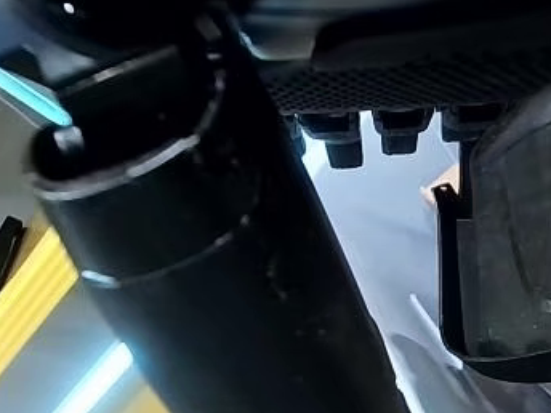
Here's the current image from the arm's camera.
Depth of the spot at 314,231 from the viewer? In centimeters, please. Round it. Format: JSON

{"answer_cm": 6}

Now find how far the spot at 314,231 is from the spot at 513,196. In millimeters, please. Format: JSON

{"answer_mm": 314}

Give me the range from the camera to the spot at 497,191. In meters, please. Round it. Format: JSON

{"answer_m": 0.35}

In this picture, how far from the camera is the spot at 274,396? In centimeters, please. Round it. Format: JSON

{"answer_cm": 6}

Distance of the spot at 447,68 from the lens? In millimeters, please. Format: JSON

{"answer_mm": 64}

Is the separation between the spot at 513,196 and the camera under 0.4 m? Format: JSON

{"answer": true}

